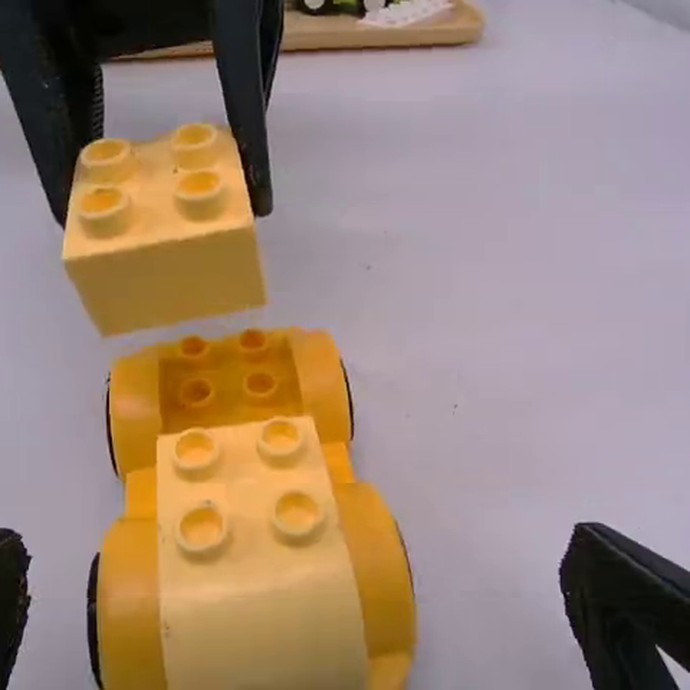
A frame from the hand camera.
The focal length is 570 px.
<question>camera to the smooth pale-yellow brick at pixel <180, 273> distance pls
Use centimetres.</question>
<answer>about 9.6 cm</answer>
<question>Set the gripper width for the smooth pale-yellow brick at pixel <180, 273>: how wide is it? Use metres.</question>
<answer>about 0.031 m</answer>
